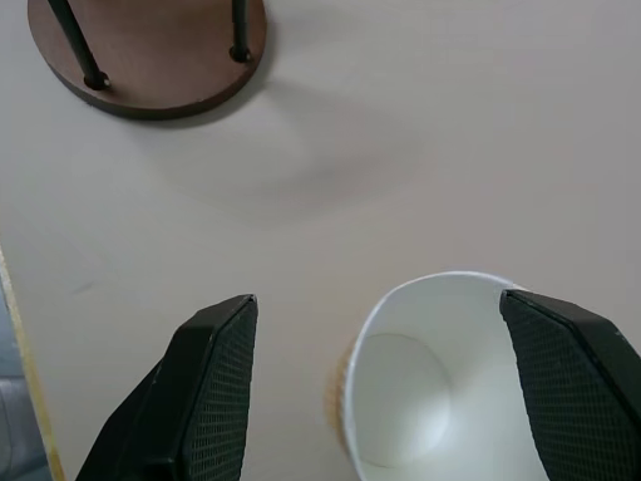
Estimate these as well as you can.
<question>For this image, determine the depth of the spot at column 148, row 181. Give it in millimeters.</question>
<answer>217 millimeters</answer>
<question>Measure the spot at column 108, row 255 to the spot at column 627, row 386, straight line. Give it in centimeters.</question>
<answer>19.2 centimeters</answer>
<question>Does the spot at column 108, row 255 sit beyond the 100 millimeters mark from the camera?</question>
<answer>yep</answer>
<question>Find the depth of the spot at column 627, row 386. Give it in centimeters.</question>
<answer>6.5 centimeters</answer>
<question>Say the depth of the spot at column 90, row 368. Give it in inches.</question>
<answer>7.7 inches</answer>
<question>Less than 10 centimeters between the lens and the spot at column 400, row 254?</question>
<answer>nope</answer>
